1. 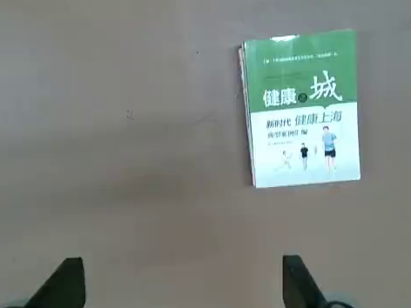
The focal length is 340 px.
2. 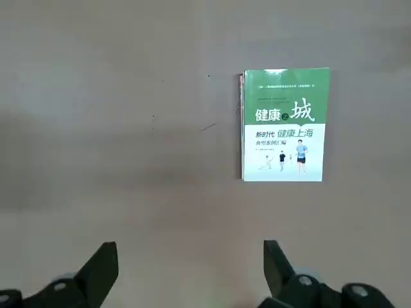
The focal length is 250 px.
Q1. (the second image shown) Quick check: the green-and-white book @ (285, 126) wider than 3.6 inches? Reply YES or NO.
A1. YES.

